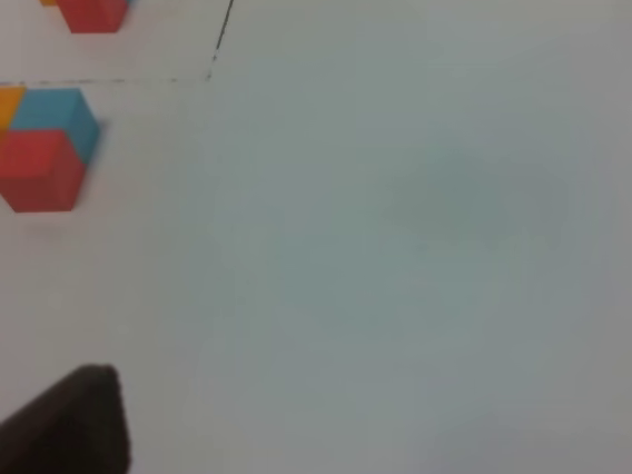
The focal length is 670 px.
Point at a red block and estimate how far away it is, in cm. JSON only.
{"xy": [42, 169], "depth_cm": 43.2}
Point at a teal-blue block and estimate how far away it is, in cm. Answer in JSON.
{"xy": [46, 108], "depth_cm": 46.3}
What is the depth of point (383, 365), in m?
0.377
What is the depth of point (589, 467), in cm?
33.7
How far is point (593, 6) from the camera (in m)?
0.575
